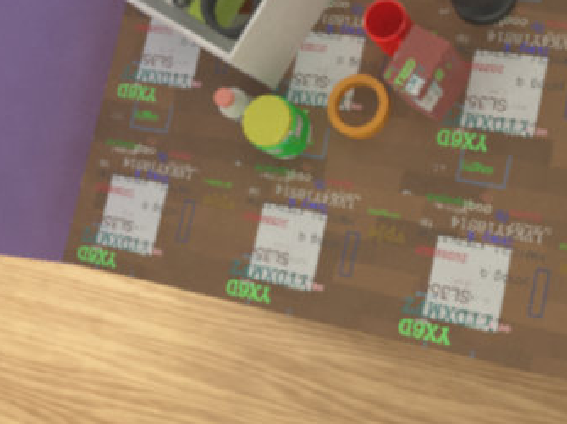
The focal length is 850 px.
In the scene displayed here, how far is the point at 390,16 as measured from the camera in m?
1.36

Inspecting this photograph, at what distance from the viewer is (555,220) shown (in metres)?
1.24

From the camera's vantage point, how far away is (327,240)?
1.37 m

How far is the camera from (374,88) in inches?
53.11

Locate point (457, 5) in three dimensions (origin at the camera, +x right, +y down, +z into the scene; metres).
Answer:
(0.274, -0.324, 1.303)

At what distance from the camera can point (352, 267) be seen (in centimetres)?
134.8

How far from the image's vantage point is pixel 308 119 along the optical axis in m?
1.41

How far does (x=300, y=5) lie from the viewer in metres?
1.36

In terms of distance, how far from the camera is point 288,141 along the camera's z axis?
1.34 metres

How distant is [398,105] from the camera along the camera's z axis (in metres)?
1.35
